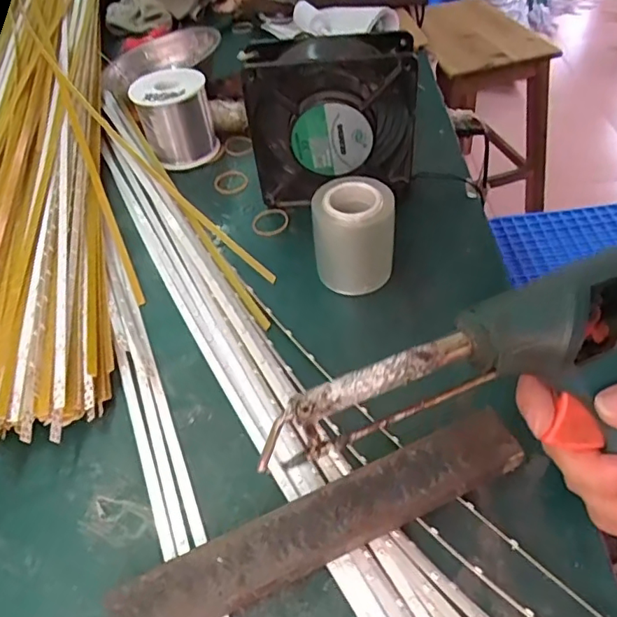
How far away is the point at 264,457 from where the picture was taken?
23.5 cm

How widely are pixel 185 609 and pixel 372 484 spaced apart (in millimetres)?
101

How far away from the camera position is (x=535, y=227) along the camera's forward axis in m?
1.113

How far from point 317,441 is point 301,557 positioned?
0.056 m

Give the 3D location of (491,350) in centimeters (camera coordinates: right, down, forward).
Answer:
(8.0, 1.8, 23.7)

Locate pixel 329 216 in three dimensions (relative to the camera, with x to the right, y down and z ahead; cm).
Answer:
(1.4, -5.8, 34.3)

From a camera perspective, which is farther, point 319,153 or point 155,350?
point 319,153

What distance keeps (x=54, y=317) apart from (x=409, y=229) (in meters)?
0.256

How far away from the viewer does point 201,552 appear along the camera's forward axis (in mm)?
254

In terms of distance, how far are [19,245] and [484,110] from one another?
1.952 metres

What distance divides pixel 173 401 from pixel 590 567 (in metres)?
0.237

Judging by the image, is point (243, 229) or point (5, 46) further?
point (5, 46)

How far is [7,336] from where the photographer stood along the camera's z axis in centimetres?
34.1

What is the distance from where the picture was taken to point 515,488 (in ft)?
0.919

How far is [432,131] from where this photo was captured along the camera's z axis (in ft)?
1.660

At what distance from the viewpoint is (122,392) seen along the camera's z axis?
1.109 feet

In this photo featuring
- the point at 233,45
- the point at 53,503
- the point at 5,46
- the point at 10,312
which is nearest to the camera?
the point at 53,503

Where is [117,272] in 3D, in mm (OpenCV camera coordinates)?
(-142, -27, 402)

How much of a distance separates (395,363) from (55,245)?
0.925ft

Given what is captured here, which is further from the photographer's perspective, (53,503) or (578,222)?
(578,222)

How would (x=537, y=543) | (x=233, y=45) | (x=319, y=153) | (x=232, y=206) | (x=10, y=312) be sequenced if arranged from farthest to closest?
(x=233, y=45) → (x=232, y=206) → (x=319, y=153) → (x=10, y=312) → (x=537, y=543)

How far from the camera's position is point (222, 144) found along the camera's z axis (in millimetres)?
518

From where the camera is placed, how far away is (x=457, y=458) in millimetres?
268
